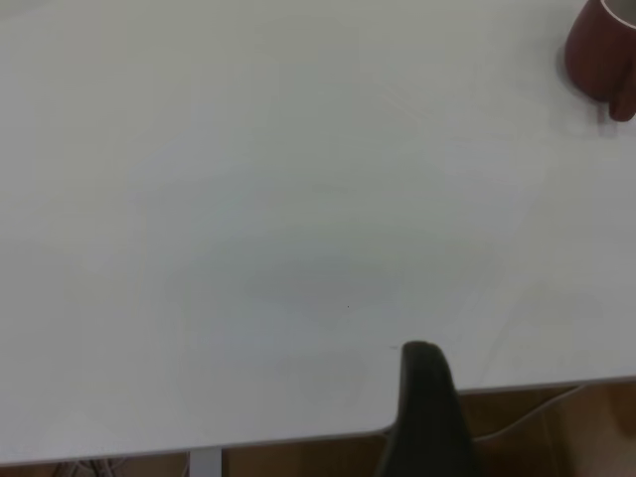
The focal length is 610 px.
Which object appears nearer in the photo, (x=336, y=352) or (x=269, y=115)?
(x=336, y=352)

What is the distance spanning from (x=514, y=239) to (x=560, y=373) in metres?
0.12

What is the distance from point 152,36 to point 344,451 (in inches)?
33.10

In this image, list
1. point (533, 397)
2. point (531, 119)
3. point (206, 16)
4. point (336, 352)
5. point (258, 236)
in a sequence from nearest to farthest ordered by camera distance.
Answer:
point (336, 352) → point (258, 236) → point (531, 119) → point (206, 16) → point (533, 397)

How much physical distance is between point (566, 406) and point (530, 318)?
2.739 feet

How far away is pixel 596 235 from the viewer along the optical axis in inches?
20.32

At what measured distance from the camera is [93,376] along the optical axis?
47.1 cm

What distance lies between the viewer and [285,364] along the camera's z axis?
0.47 metres

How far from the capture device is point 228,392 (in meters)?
0.47

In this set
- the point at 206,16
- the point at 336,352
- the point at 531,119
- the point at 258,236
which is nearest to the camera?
the point at 336,352

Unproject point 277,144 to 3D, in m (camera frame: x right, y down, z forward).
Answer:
(-0.043, -0.093, 0.561)

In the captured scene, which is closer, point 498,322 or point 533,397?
point 498,322

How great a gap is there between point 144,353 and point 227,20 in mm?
351

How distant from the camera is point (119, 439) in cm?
45.1

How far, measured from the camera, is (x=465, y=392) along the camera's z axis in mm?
465

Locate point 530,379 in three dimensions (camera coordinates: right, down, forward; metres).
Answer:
(0.156, 0.101, 0.466)

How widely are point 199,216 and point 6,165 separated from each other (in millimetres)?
186

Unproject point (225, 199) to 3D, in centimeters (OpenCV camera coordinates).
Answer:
(-8.8, -4.1, 53.7)

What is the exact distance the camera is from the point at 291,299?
19.50 inches

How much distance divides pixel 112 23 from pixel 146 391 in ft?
1.26

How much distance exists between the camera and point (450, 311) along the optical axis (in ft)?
1.60

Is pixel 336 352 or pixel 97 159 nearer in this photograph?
pixel 336 352

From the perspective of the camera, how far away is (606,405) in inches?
47.73
